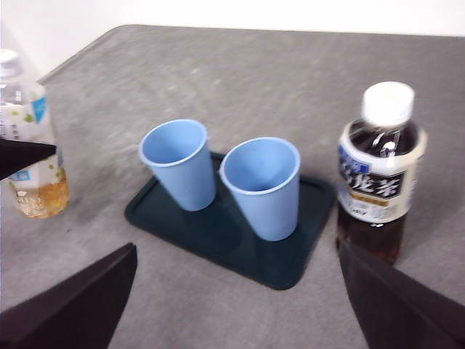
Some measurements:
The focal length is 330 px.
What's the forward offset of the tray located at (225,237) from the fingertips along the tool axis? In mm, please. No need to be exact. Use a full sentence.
Only counting the approach direction, the tray located at (225,237) is forward of the fingertip plane by 251 mm.

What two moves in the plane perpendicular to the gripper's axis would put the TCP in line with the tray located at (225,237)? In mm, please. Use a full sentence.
The in-plane displacement from the gripper axis to the tray located at (225,237) amounts to 17 mm to the left and 152 mm down.

